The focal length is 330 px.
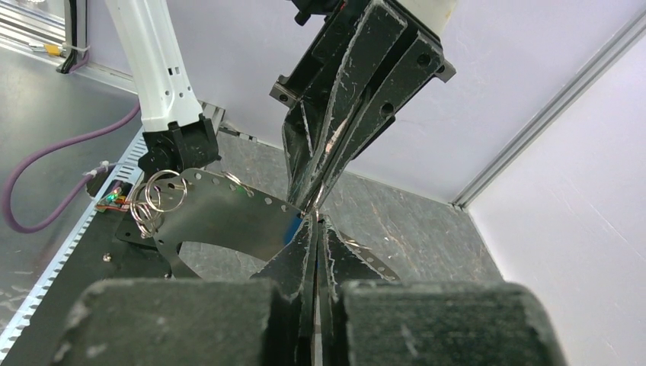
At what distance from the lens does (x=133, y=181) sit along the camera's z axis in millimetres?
513

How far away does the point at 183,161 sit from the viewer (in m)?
0.42

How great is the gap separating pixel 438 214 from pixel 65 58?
889mm

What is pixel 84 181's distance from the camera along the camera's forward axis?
467 millimetres

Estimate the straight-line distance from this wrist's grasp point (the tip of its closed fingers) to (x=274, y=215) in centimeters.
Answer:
3.1

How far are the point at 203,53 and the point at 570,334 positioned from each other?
0.93 m

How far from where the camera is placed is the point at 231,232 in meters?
0.17

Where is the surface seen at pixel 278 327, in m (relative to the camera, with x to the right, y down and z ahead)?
(-0.006, 0.018, 0.042)

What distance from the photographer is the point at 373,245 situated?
654mm

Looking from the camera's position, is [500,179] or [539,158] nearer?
[539,158]

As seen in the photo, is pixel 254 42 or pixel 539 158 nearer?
pixel 254 42

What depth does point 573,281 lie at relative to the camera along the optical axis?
661 mm

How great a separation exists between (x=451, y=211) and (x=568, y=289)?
1.008 feet

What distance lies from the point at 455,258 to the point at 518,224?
204 millimetres

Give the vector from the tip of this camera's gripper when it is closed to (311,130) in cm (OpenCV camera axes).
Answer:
(-0.5, -5.0, 5.3)

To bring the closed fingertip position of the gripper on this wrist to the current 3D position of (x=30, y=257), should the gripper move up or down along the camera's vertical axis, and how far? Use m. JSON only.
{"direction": "down", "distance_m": 0.067}

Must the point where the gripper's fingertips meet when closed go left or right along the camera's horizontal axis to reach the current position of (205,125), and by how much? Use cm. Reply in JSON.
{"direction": "left", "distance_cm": 15.4}

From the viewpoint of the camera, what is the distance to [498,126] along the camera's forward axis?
0.83m

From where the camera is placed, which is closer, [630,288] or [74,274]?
[74,274]

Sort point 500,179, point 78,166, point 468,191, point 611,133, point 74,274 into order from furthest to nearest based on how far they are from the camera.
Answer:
point 468,191
point 500,179
point 611,133
point 78,166
point 74,274

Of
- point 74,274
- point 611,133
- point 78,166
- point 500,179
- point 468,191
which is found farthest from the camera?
point 468,191

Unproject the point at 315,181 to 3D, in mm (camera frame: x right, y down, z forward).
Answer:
(-3, -1, 179)

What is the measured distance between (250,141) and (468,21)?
516 millimetres

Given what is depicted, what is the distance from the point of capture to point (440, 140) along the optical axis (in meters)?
0.85

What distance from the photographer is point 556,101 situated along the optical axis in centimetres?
78.0

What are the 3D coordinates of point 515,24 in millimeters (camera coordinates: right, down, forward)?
(400, -328, 673)

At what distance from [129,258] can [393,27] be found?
16.52 inches
